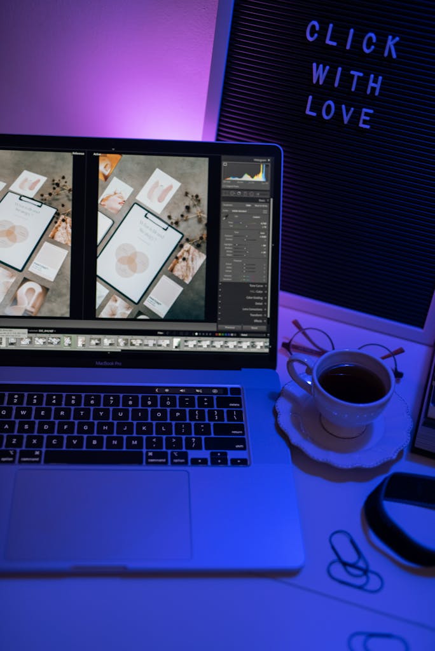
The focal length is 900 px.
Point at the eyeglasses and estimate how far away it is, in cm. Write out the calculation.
Pixel: (325, 344)
Edges: (283, 341), (396, 359)
Apparent span = √((396 - 283)² + (359 - 341)²) = 114 px
Actual span ≈ 12.9 cm
Depth = focal length × actual span / apparent span = 900 × 12.9 / 114 = 101.8 cm
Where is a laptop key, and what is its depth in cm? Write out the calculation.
Pixel: (94, 456)
Edges: (44, 456), (142, 458)
Apparent span = √((142 - 44)² + (458 - 456)²) = 98 px
Actual span ≈ 9.2 cm
Depth = focal length × actual span / apparent span = 900 × 9.2 / 98 = 84.5 cm
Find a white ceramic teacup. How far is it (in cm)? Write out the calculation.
Pixel: (345, 388)
Edges: (287, 361), (383, 407)
Apparent span = √((383 - 287)² + (407 - 361)²) = 106 px
Actual span ≈ 10.3 cm
Depth = focal length × actual span / apparent span = 900 × 10.3 / 106 = 87.5 cm
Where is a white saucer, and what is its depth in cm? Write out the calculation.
Pixel: (334, 446)
Edges: (277, 419), (407, 442)
Apparent span = √((407 - 277)² + (442 - 419)²) = 132 px
Actual span ≈ 13.0 cm
Depth = focal length × actual span / apparent span = 900 × 13.0 / 132 = 88.6 cm
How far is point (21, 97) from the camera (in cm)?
109.0
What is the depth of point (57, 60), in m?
1.051
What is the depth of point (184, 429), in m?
0.857
